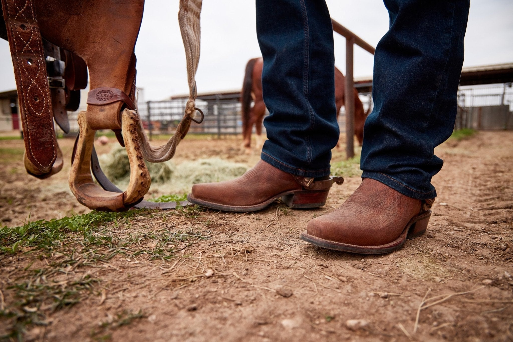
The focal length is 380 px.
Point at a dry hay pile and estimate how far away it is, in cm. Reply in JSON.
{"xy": [170, 172], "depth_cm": 201.3}
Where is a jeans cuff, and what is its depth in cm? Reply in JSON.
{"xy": [399, 185], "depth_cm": 74.8}
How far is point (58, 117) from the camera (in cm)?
109.2
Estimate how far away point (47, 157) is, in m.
0.833
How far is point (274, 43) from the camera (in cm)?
90.9
